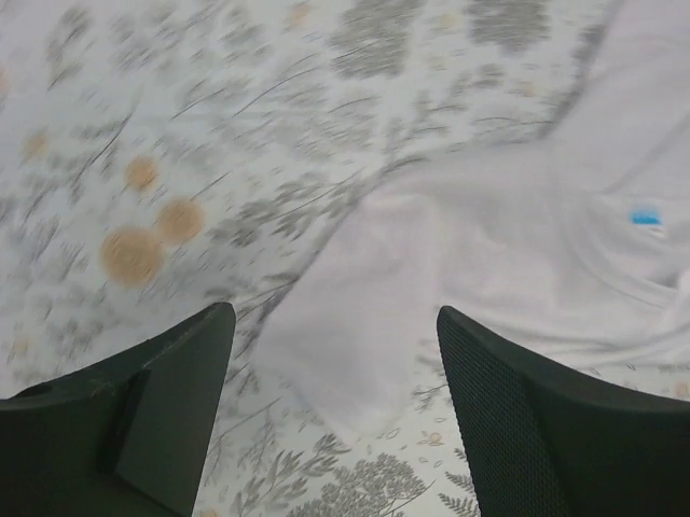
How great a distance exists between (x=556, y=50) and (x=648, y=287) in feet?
0.610

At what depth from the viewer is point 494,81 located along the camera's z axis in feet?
0.942

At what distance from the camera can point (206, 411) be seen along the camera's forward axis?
0.401 feet

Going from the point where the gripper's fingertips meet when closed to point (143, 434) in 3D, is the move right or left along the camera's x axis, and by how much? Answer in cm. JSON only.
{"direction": "left", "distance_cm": 3.7}

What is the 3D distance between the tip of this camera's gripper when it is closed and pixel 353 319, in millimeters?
150

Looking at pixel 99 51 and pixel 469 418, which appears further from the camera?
pixel 99 51

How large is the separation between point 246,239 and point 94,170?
4.23 inches

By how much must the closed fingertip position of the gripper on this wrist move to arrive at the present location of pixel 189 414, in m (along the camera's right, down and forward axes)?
(-0.036, 0.021, -0.042)

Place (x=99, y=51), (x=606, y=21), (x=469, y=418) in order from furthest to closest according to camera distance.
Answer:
(x=606, y=21), (x=99, y=51), (x=469, y=418)

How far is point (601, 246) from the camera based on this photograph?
0.306 m

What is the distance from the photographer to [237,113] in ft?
0.906

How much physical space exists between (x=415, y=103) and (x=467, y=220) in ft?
0.286

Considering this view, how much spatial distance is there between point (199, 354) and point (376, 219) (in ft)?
0.642

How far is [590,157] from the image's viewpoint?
29.8 cm

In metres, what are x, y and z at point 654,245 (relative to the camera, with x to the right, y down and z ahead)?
(0.236, -0.013, 0.310)

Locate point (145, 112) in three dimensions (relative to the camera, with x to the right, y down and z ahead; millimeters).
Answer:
(-124, -97, 271)

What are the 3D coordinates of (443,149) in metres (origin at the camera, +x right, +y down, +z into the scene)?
(0.073, -0.078, 0.290)

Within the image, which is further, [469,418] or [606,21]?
[606,21]

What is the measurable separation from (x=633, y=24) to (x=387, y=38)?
0.569ft

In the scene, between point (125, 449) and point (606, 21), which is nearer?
point (125, 449)

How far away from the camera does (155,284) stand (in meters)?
0.284

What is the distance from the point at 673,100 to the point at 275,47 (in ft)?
0.927

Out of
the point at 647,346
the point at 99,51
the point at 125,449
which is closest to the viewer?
the point at 125,449

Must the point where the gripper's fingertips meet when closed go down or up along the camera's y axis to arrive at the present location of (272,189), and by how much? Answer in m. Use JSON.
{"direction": "up", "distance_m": 0.067}

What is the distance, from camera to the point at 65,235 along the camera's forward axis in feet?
0.905

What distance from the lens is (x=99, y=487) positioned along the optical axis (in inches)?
2.73

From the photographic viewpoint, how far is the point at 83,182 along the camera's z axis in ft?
0.896
